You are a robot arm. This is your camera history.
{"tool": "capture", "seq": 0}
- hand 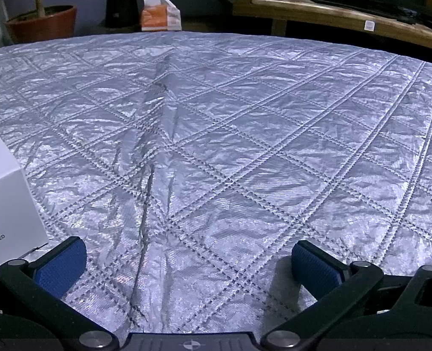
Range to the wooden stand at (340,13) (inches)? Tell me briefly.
The camera is 34.2 inches from the wooden stand at (340,13).
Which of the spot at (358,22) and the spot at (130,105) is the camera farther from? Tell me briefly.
The spot at (358,22) is farther.
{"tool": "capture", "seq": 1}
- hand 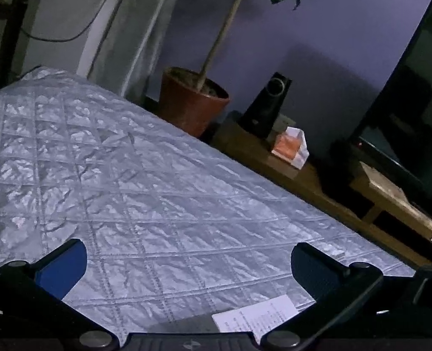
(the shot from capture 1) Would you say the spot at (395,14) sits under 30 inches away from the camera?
No.
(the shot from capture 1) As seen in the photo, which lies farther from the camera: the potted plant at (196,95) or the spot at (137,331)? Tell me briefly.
I'd go with the potted plant at (196,95).
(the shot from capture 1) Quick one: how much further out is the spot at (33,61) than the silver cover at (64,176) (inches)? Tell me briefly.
Roughly 28.1 inches farther from the camera.
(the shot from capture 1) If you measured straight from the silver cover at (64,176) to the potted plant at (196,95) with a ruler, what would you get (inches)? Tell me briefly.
Estimated: 29.5 inches.
